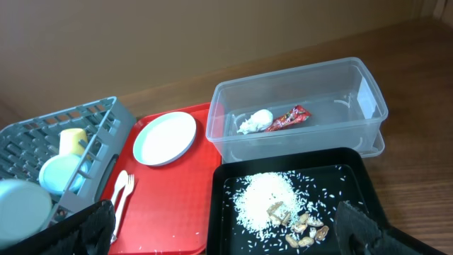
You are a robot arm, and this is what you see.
Looking at the gripper, is the red tray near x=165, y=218 off to its left or its right?
=> left
How far forward, along the gripper's axis, is the red tray from the tips of the jaws?
=> roughly 27.5 centimeters
